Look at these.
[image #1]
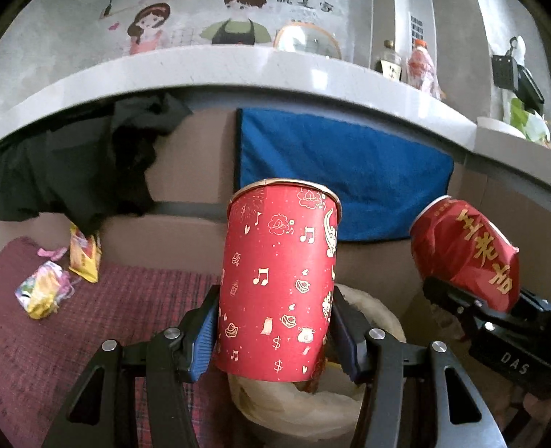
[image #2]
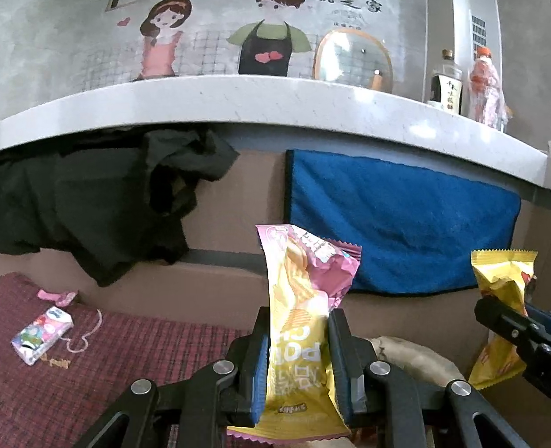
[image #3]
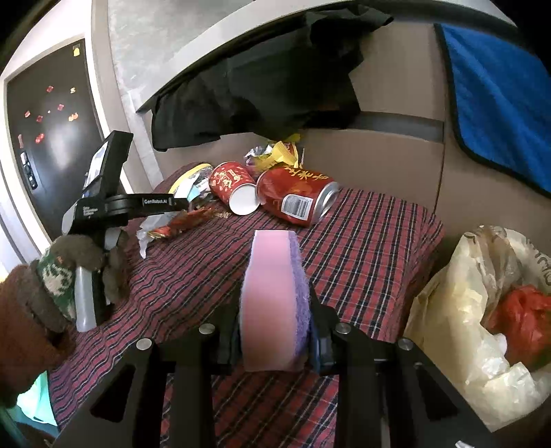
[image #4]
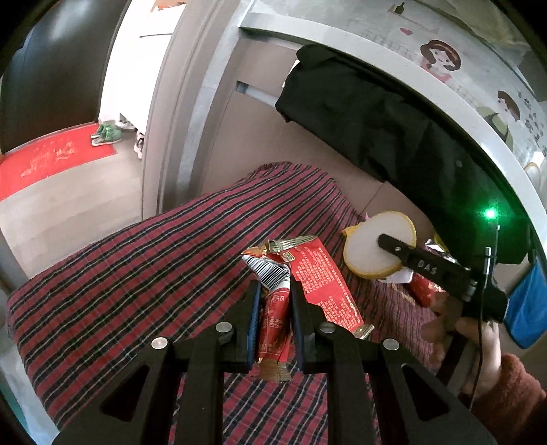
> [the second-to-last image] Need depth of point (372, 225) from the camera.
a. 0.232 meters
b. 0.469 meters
a.
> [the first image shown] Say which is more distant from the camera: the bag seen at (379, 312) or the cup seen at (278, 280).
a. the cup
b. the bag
b.
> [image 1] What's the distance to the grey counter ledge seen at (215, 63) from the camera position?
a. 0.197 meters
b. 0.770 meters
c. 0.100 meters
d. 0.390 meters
a.
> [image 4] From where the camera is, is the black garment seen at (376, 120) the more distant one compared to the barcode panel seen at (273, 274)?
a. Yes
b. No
a.
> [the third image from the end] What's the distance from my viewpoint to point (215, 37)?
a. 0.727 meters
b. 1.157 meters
a.
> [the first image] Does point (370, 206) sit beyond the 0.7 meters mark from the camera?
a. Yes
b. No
b.
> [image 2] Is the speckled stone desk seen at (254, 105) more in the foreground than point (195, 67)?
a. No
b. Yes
b.
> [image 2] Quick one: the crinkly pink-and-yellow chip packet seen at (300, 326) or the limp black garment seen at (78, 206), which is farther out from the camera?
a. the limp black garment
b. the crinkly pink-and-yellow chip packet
a.
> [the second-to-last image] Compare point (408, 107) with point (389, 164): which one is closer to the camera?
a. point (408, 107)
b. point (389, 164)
a.
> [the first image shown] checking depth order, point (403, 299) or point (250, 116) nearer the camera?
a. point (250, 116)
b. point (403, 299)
a.
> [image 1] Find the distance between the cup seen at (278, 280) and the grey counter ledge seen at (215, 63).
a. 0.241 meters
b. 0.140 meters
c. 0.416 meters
a.
